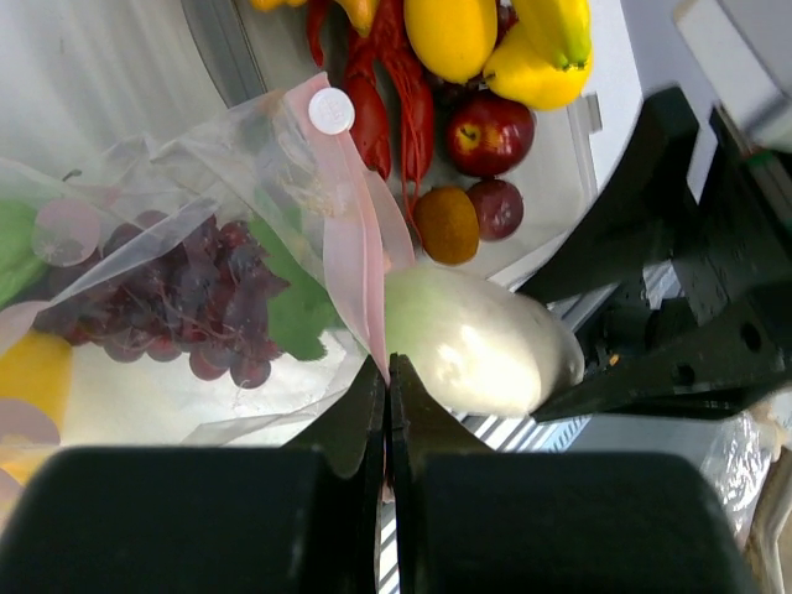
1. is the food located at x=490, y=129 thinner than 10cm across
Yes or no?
yes
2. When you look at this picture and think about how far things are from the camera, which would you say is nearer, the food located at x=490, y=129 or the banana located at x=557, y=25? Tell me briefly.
It looks like the banana is nearer.
